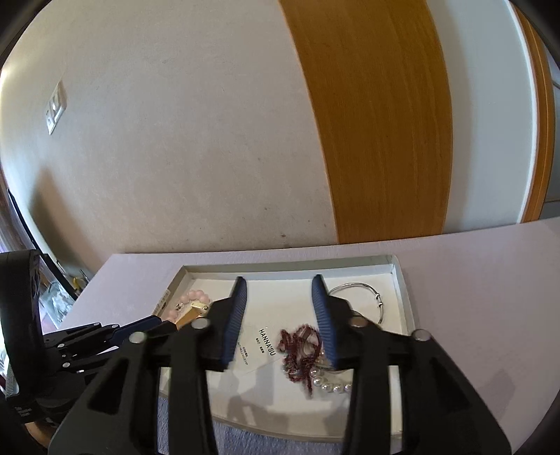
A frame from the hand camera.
Question: Which is closer to the camera if you compare the surface at (164, 362) and the surface at (397, 240)?
Answer: surface at (164, 362)

Question: I want to know how far the surface at (396, 90) is from the camera. (in centimeters) Leave out the unit.
Answer: 16.6

Question: How far off is the surface at (252, 53) from whoever took this picture (centimeters)? Leave out the unit.
Answer: 18.5

Question: Judging by depth only, is the surface at (420, 203) nearer to the viewer than the surface at (235, 168)? True or false?
Answer: True

Question: From where this photo was taken, how far away is the surface at (278, 122) (centimeters)? Leave out the unit.
Answer: 23.4

Question: How far off is the surface at (235, 168) from the surface at (278, 122) (centimeters)? Leave out the unit.
Answer: 8.8

